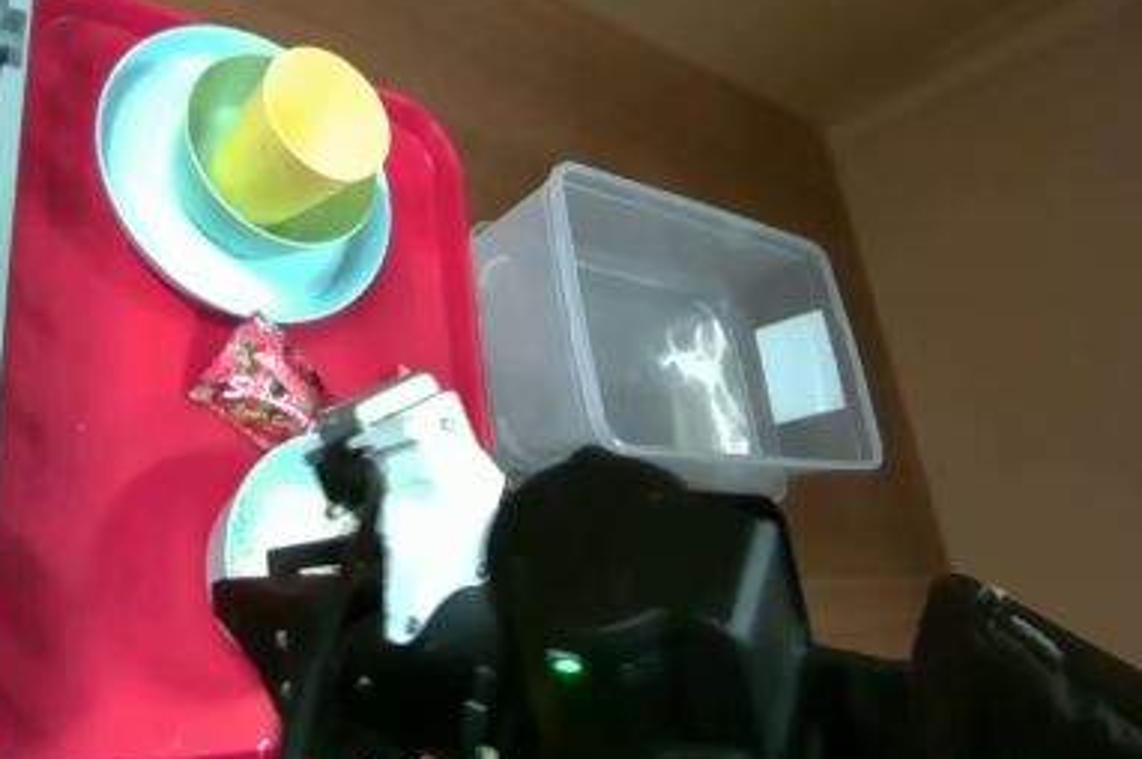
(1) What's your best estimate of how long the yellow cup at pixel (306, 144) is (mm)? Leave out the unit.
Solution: 97
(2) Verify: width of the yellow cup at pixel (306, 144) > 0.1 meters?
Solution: No
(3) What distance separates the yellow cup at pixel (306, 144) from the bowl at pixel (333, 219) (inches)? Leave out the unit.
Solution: 2.4
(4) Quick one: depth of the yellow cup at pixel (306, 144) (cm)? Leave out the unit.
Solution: 48.2
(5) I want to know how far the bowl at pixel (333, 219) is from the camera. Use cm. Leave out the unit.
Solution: 53.3
